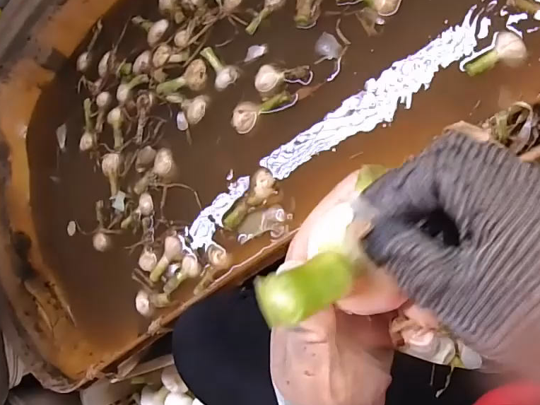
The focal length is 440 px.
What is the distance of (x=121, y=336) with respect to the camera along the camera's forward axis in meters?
0.78

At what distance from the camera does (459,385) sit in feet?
1.29

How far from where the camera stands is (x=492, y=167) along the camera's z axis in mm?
158

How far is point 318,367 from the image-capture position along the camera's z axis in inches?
8.51

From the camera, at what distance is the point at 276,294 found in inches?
6.50

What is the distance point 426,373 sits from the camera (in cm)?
41.6
